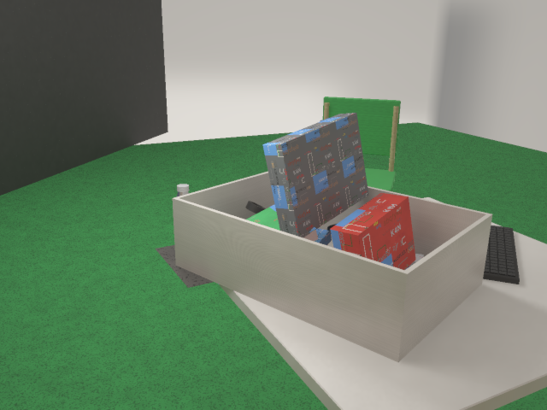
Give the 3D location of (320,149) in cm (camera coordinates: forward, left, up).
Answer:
(115.4, -10.4, 12.2)

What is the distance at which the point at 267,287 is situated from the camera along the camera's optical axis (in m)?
1.092

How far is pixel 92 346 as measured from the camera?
2.111 m

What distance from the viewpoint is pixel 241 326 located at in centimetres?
225.4

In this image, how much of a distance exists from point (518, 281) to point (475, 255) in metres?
0.164

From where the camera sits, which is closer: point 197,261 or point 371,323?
point 371,323

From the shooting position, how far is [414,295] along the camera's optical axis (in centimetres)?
90.6

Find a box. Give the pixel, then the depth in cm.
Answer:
(316, 173), 114.7 cm

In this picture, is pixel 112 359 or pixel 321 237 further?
pixel 112 359

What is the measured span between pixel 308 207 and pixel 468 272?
36.6cm

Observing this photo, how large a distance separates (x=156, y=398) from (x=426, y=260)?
1254 millimetres

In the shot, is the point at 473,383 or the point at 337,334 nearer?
the point at 473,383

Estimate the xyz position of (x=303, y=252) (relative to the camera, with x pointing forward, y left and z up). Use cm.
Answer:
(100.3, -5.8, -9.0)

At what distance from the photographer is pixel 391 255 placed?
1.133 metres

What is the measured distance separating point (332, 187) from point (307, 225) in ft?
0.392

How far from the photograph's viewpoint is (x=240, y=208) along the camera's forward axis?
1.407 meters

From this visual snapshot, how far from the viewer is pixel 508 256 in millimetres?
1313

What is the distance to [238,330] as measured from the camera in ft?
7.292
